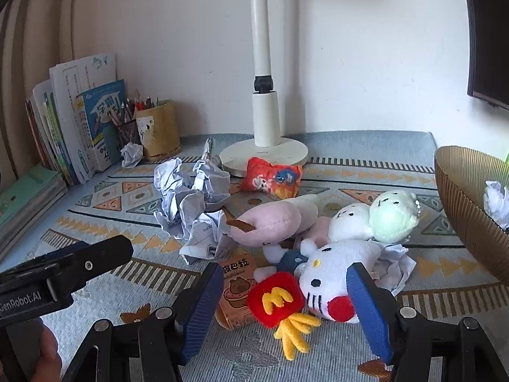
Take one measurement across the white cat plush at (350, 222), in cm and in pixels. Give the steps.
True size ≈ 3.2 cm
Opposite edges: (329, 224), (369, 221)
Size in the image = sqrt((369 - 329)^2 + (224 - 221)^2) = 40 px
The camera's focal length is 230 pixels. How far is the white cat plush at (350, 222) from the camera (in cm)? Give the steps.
Distance from the camera = focal length * true size / size in the image = 230 * 3.2 / 40 = 18.4 cm
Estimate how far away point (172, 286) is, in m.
0.185
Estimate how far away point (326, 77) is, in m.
0.389
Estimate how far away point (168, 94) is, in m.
0.456
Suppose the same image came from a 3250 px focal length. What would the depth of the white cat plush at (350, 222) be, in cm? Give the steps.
Distance from the camera = focal length * true size / size in the image = 3250 * 3.2 / 40 = 260.0 cm
